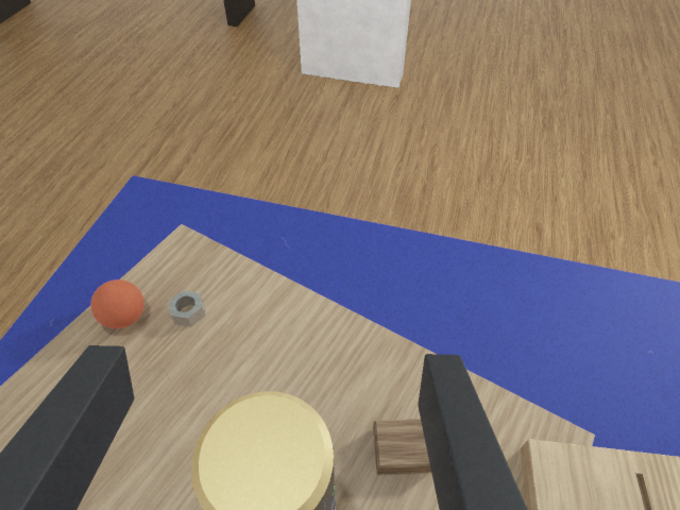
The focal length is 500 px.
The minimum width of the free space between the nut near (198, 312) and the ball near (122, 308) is 2 cm.
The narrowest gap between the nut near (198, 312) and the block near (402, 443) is 17 cm.
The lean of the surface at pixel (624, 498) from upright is 90°.
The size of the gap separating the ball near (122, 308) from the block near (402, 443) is 21 cm.
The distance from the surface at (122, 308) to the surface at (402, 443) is 24 cm.
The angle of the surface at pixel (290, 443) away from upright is 90°.
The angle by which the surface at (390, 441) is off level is 0°.
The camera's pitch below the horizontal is 50°.
